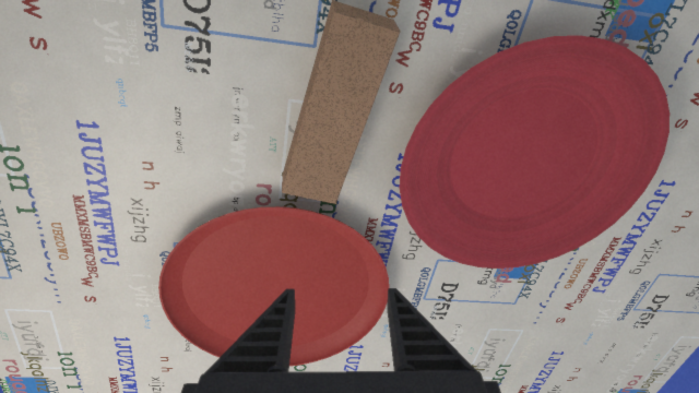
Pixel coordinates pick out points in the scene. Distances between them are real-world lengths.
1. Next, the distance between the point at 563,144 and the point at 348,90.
7.2 inches
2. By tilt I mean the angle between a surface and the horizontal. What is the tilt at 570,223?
24°
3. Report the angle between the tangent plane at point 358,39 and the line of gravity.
90°
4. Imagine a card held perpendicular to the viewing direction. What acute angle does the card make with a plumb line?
54°
